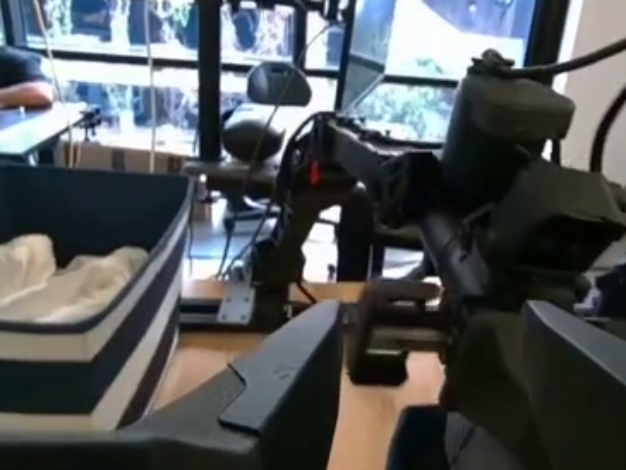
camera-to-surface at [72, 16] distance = 2892 mm
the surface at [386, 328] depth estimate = 251 mm
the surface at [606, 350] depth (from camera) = 79 mm
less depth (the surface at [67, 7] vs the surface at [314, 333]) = the surface at [314, 333]
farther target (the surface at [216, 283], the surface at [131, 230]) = the surface at [216, 283]
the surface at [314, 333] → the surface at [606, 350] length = 45 mm
